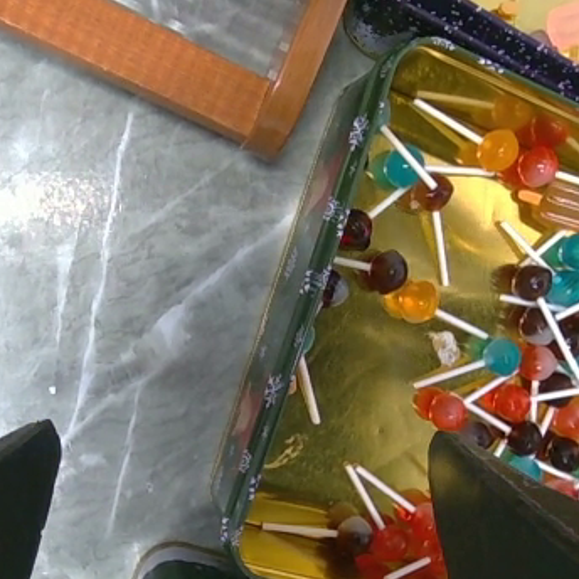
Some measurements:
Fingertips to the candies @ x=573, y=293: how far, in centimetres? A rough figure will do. 16 cm
